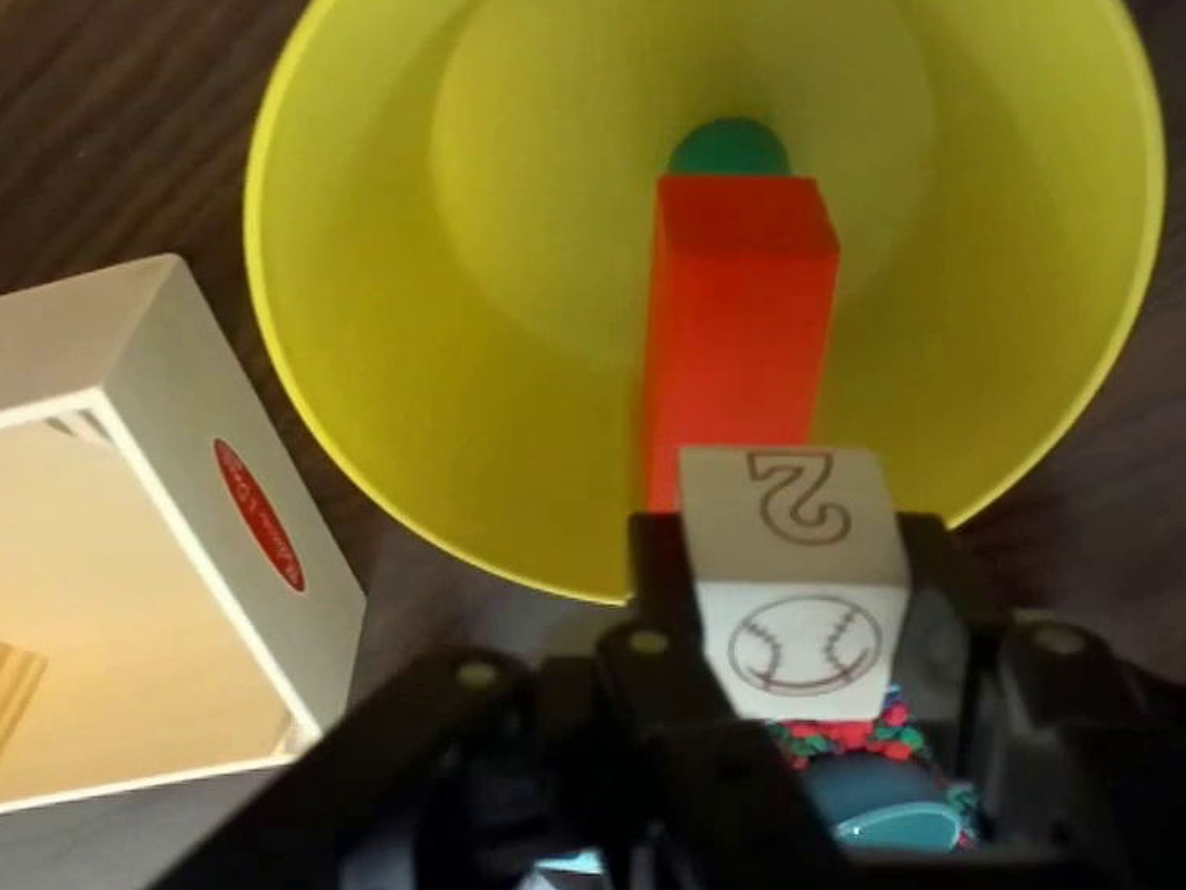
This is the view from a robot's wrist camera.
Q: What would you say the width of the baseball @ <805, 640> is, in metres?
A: ~0.02 metres
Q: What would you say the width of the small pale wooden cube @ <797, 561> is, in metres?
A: ~0.03 metres
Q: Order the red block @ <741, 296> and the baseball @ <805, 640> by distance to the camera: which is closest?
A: The baseball
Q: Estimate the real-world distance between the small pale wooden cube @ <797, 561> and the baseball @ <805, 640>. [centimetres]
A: ~1 centimetre
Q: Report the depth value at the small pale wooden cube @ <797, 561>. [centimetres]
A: ~15 centimetres
